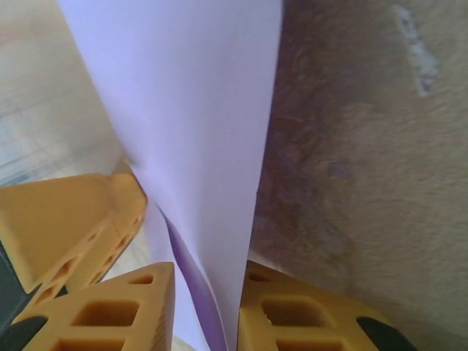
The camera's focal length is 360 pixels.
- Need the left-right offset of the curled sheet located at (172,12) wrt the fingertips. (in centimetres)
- Left by 0.7 centimeters
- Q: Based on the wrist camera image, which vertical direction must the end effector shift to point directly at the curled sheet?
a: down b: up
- b: up
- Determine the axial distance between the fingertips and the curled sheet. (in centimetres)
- 1.7 centimeters
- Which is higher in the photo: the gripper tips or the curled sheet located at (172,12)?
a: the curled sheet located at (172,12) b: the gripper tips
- a: the curled sheet located at (172,12)
